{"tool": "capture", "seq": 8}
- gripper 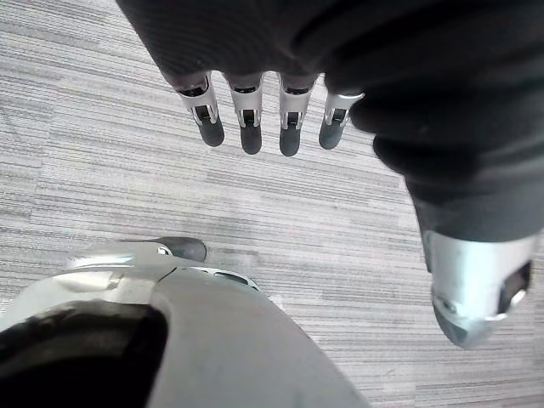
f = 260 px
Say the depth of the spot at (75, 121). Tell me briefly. The spot at (75, 121) sits about 494 mm away.
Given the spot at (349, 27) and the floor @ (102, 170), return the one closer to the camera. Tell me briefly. the spot at (349, 27)
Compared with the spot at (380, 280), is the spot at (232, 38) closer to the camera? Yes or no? yes
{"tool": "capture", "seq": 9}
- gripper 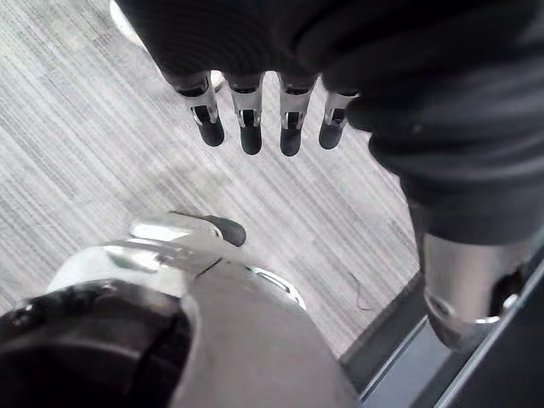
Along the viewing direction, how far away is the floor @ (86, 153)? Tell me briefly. I'd say 537 mm.
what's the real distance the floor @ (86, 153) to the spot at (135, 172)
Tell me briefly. Just about 102 mm.
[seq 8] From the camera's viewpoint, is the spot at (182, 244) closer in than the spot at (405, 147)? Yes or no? no
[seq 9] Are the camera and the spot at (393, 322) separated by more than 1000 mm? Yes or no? no
